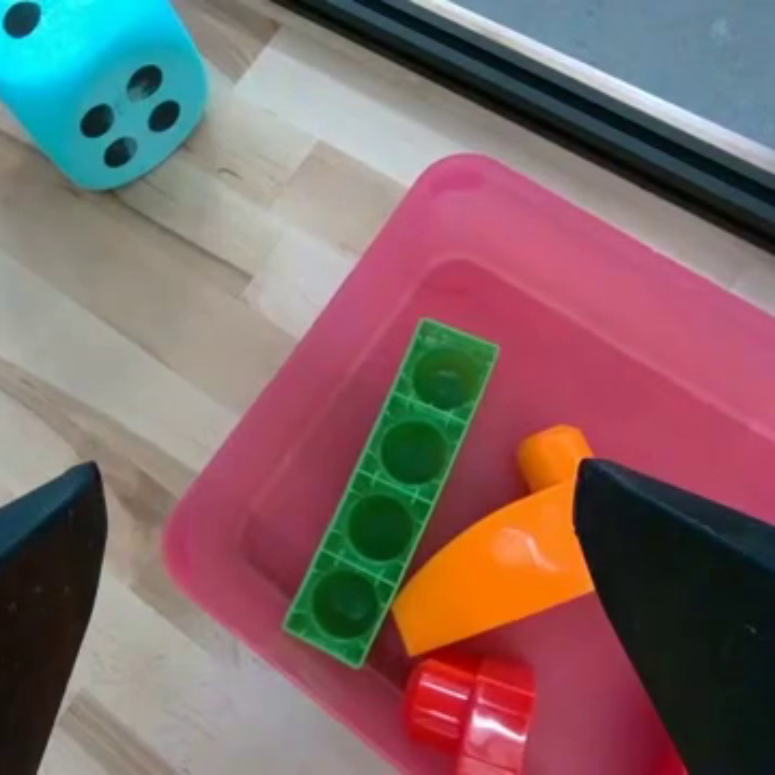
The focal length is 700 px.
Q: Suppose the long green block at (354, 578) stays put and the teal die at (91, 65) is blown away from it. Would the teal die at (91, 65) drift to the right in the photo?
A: no
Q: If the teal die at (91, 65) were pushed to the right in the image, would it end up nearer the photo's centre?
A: yes
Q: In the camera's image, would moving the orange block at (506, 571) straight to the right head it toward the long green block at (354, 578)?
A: no
